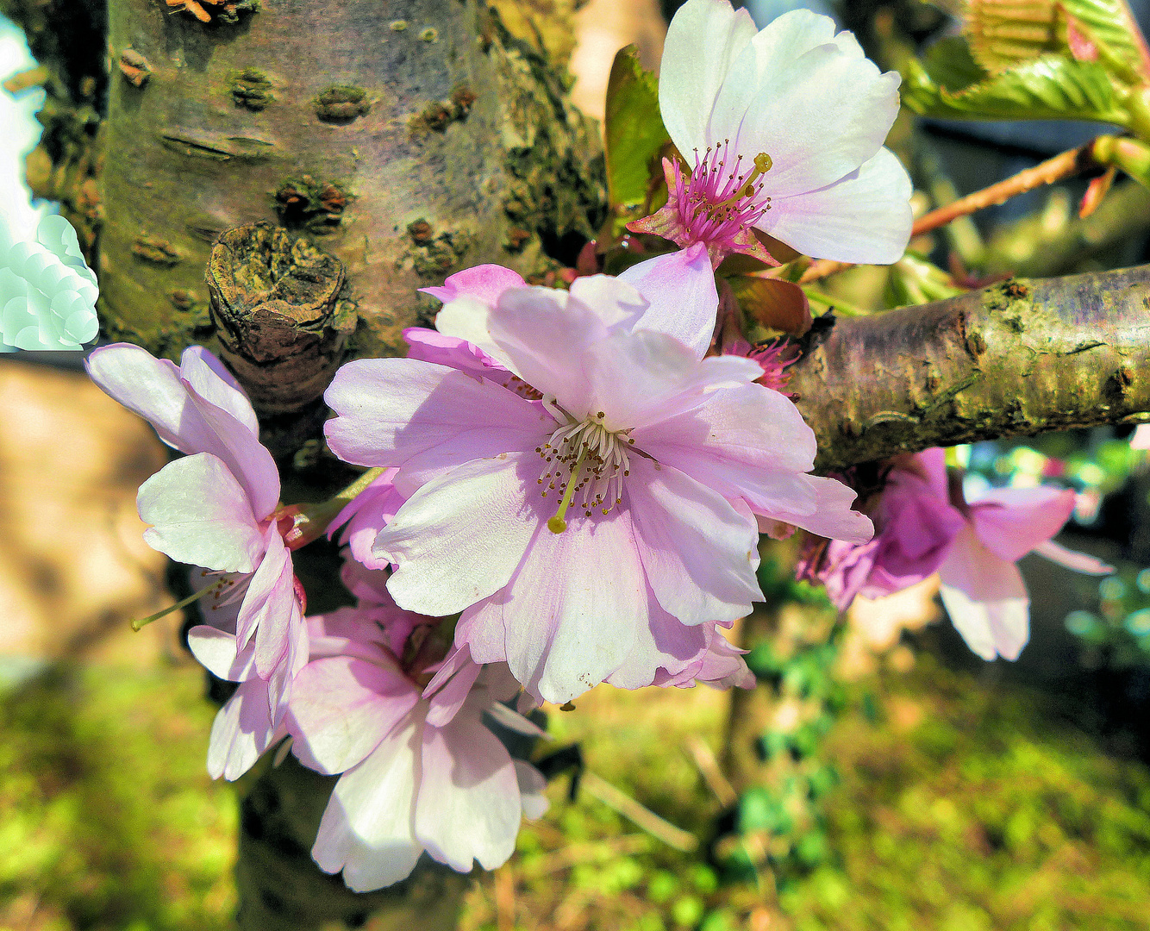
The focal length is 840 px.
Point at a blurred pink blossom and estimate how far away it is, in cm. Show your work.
Pixel: (217, 536)
Edge pixels: (172, 364), (272, 740)
Apparent size = sqrt((272 - 172)**2 + (740 - 364)**2) = 389 px
Physical size ~ 2.8 cm
Distance from the camera = focal length * physical size / apparent size = 840 * 2.8 / 389 = 6.0 cm
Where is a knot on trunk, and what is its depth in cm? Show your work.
Pixel: (278, 315)
Edge pixels: (254, 226), (303, 407)
Apparent size = sqrt((303 - 254)**2 + (407 - 226)**2) = 188 px
Physical size ~ 1.5 cm
Distance from the camera = focal length * physical size / apparent size = 840 * 1.5 / 188 = 6.7 cm
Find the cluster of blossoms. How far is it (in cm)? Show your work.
Pixel: (953, 550)
Edge pixels: (812, 543), (1113, 571)
Apparent size = sqrt((1113 - 812)**2 + (571 - 543)**2) = 302 px
Physical size ~ 2.9 cm
Distance from the camera = focal length * physical size / apparent size = 840 * 2.9 / 302 = 8.1 cm
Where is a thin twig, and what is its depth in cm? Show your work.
Pixel: (984, 199)
Edge pixels: (798, 279), (1099, 137)
Apparent size = sqrt((1099 - 798)**2 + (279 - 137)**2) = 333 px
Physical size ~ 3.3 cm
Distance from the camera = focal length * physical size / apparent size = 840 * 3.3 / 333 = 8.3 cm
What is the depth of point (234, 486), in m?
0.06
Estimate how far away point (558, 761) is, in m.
0.10
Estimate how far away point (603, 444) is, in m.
0.06
